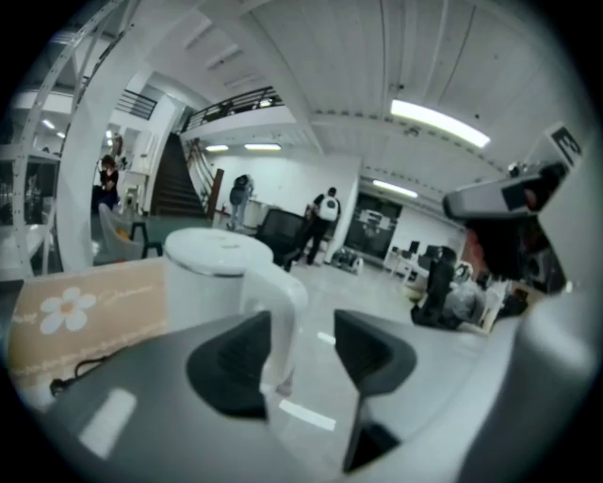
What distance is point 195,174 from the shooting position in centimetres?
333.3

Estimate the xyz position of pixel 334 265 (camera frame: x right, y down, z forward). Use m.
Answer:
(0.797, 0.590, 3.444)

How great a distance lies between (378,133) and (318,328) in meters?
3.20

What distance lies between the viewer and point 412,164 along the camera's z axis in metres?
2.49

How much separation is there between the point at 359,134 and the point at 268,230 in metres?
2.62

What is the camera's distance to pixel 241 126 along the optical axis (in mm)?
2623

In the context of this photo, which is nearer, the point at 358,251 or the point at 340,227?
the point at 340,227

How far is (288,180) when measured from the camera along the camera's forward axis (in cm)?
361.6

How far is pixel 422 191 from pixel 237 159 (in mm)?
5796

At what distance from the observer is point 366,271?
389.2cm

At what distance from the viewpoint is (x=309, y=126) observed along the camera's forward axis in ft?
7.24

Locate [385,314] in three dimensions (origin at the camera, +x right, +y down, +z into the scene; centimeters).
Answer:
(126.9, 111.5, 185.5)

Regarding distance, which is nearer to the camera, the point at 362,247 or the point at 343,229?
the point at 343,229

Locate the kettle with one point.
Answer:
[216, 279]

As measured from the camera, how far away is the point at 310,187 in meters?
3.43

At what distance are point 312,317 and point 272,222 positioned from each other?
43.84 inches

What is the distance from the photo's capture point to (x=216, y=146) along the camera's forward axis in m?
3.74

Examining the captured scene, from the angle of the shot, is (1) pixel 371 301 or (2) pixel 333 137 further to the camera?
(2) pixel 333 137
